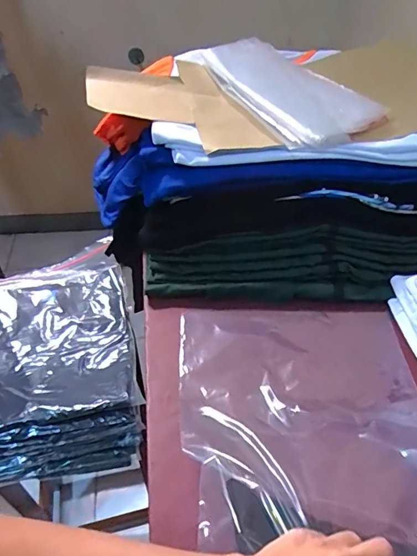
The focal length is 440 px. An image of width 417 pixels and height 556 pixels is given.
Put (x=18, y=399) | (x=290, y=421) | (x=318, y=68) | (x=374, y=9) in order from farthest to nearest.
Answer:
(x=374, y=9)
(x=318, y=68)
(x=18, y=399)
(x=290, y=421)

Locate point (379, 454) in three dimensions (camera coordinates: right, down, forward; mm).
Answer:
(186, 192, 484)

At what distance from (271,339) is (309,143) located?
0.910 feet

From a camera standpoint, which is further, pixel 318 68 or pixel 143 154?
pixel 318 68

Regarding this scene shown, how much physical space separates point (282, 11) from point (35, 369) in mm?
1498

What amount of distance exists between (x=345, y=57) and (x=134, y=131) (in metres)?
0.441

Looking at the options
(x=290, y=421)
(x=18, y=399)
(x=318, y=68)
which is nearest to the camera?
(x=290, y=421)

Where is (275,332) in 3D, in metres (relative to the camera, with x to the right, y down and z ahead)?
(0.094, 0.077, 0.625)

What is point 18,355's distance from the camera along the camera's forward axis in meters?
0.714

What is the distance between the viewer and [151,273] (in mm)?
675

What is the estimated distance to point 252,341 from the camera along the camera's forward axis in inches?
24.08

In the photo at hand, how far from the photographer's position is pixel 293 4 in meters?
1.567

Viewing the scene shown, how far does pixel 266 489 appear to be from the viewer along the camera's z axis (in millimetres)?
426

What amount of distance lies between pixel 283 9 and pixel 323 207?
4.079ft

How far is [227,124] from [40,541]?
22.67 inches

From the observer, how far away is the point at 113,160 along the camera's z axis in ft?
2.482

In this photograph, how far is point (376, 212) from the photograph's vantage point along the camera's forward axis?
0.674m

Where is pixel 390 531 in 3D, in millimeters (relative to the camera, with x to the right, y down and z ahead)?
(178, 249, 435)

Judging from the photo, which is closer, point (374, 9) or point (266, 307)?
point (266, 307)

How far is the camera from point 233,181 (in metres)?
0.642

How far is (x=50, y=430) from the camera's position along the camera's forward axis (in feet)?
2.019

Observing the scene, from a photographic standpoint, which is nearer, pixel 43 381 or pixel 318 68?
pixel 43 381

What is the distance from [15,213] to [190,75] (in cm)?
136.7
